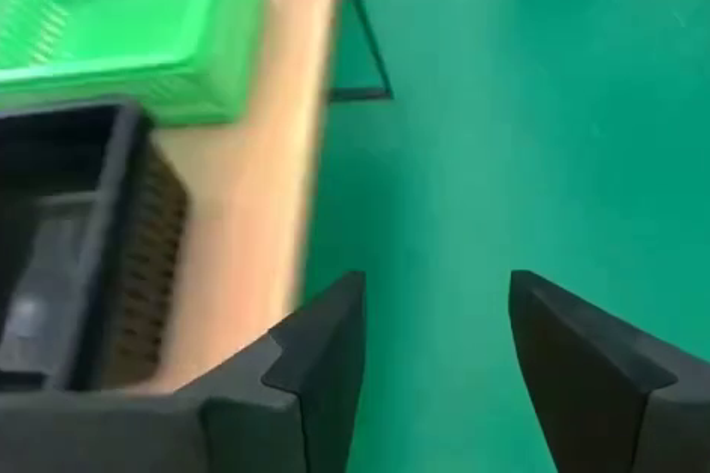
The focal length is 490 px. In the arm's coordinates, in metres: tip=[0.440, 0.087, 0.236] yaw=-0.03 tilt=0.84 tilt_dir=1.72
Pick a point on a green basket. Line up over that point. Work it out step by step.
Green basket: at (77, 14)
Where the gripper would land: (483, 399)
Gap right in the image ≈ -0.215 m
Gap up in the image ≈ 0.200 m
Image right, in the arm's axes = (cos(yaw), sin(yaw)) = (cos(-0.03), sin(-0.03)) = (1.000, -0.030)
Image up, in the arm's axes = (-sin(yaw), cos(yaw)) = (0.030, 1.000)
Move = gap right * image right + gap up * image up = -0.215 * (1.000, -0.030) + 0.200 * (0.030, 1.000) = (-0.209, 0.206) m
Goal = tip + move = (0.440, 0.087) + (-0.209, 0.206) = (0.231, 0.293) m
Distance to move = sqrt((-0.209)^2 + 0.206^2) = 0.293 m
Lined up already (within 0.02 m)? 0.293 >= 0.02, so no
